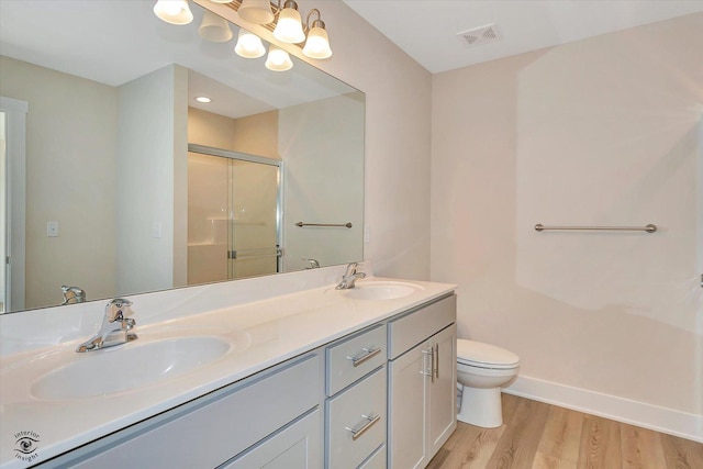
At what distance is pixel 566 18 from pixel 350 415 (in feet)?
7.85

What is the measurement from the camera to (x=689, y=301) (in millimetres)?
2072

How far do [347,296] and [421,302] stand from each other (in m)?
0.37

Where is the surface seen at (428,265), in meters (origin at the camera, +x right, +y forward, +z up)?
(0.61, 2.91, -0.24)

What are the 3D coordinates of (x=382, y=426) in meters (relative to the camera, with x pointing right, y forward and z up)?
(0.12, 1.38, -0.72)

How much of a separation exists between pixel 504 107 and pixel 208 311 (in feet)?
7.74

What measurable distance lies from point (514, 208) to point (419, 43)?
50.6 inches

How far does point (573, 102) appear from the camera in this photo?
2.37m

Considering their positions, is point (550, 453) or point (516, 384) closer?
point (550, 453)

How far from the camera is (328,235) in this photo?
79.5 inches

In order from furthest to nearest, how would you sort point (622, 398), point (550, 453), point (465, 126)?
point (465, 126), point (622, 398), point (550, 453)

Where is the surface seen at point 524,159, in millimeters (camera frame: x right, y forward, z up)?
(1192, 2537, 514)

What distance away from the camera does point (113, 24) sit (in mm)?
1135

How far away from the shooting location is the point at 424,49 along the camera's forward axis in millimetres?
2504

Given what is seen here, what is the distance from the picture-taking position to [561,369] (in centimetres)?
244

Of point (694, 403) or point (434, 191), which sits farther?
point (434, 191)

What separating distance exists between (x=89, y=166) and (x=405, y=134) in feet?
6.42

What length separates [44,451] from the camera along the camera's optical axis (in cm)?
53

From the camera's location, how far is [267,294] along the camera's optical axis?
1615mm

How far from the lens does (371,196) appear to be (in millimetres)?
2250

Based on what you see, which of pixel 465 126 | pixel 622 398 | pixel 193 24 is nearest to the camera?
pixel 193 24

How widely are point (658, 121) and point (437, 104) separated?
139cm

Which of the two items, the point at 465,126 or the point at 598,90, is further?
the point at 465,126
